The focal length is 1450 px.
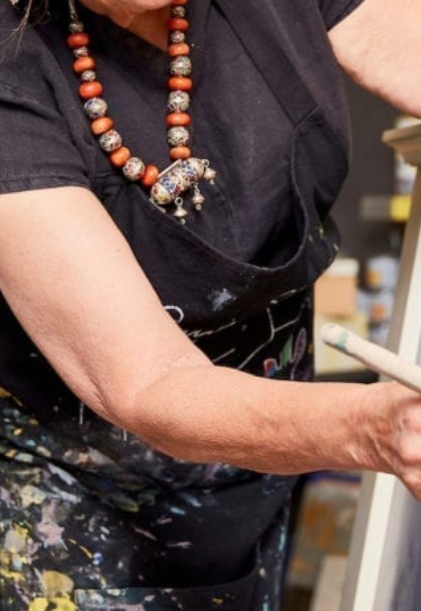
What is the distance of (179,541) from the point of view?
1488 mm

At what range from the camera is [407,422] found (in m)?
0.85

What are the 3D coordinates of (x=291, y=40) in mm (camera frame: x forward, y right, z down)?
(1378, 78, -253)

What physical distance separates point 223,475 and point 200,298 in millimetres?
250

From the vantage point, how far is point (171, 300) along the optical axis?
4.42ft

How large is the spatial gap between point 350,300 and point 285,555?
149 centimetres

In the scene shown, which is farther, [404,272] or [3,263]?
[404,272]

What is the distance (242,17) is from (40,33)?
0.64 feet

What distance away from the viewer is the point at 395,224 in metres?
3.62

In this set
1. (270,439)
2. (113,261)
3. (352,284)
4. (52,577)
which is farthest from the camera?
(352,284)

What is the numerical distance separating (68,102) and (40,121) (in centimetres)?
5

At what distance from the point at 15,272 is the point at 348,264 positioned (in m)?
1.97

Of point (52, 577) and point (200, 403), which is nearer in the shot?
point (200, 403)

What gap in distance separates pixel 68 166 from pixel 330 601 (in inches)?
65.6

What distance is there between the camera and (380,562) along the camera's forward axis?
1.42 meters

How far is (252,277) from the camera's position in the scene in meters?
1.33

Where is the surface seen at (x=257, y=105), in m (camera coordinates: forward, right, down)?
(1.36, 0.04, -0.19)

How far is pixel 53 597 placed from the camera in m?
1.42

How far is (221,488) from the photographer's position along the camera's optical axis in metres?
1.52

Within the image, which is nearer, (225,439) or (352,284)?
(225,439)

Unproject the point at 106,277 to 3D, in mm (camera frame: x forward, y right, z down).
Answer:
(1158, -82, -22)

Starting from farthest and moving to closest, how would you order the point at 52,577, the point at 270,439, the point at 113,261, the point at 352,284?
the point at 352,284 > the point at 52,577 > the point at 113,261 > the point at 270,439

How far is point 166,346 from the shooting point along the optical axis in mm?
1127
